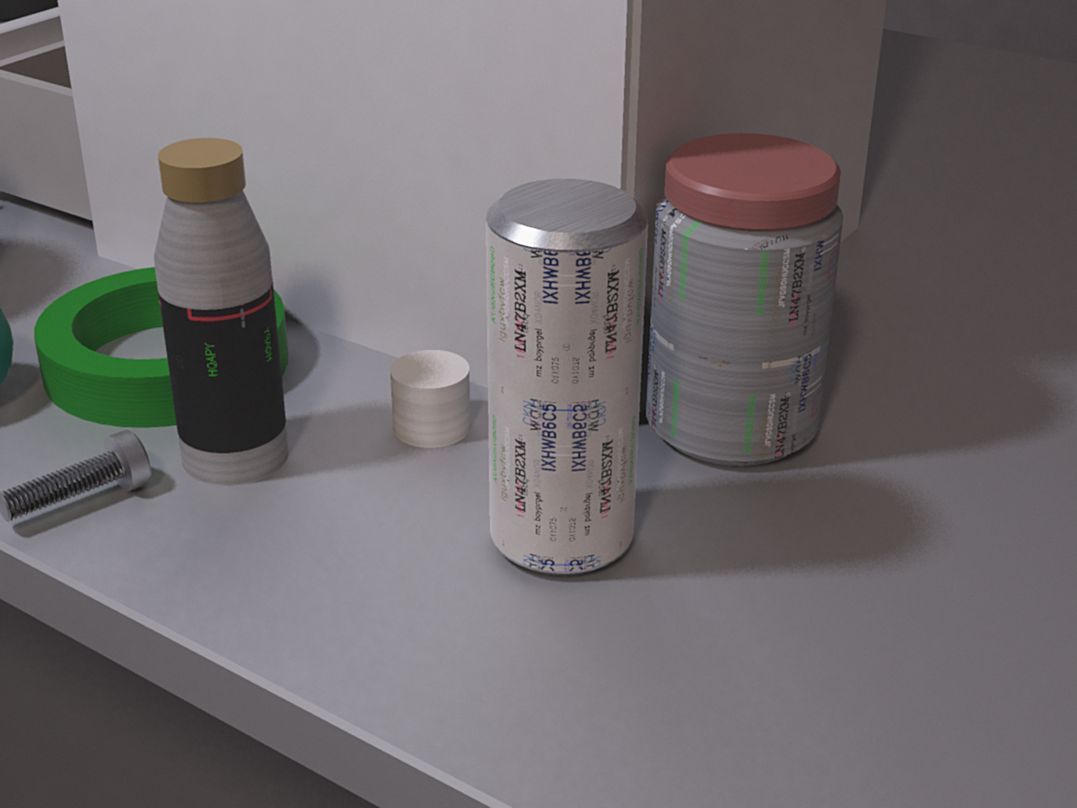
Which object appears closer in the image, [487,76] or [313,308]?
[487,76]

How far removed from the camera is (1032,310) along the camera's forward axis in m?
0.719

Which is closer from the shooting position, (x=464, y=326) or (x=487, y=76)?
(x=487, y=76)

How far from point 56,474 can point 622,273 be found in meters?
0.234

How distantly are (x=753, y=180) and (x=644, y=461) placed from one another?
12.3 centimetres

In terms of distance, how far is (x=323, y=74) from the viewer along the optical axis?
2.054ft

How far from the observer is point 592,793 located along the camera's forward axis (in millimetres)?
444

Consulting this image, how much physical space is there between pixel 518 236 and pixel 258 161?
0.239 meters

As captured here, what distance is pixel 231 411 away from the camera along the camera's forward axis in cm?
56.8

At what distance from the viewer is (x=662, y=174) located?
586 millimetres

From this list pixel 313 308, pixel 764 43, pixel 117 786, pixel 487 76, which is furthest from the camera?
pixel 117 786

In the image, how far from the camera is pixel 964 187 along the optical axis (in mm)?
852

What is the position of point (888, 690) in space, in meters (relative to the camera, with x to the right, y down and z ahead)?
(0.114, 0.093, 0.484)

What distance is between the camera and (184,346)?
555 mm

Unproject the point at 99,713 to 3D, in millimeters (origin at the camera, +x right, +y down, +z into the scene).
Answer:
(-500, 352, 1695)

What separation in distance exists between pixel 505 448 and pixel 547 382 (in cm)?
3.5

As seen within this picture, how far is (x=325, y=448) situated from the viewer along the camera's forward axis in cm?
60.8
